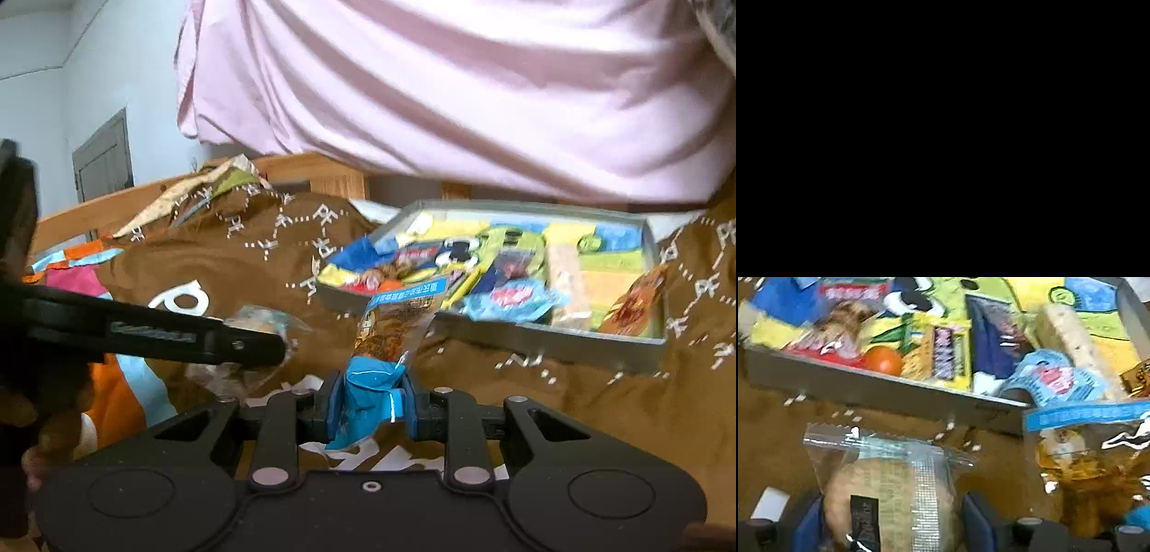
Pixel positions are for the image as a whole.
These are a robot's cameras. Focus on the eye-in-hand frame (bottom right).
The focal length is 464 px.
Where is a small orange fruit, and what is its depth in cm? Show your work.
Pixel: (888, 363)
Edges: (863, 356), (901, 362)
Apparent size = √((901 - 863)² + (362 - 356)²) = 38 px
Physical size ≈ 2.6 cm
Distance = focal length × physical size / apparent size = 464 × 2.6 / 38 = 31.7 cm
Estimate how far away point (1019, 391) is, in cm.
29.6
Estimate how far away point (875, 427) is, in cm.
29.8
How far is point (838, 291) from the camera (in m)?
0.397
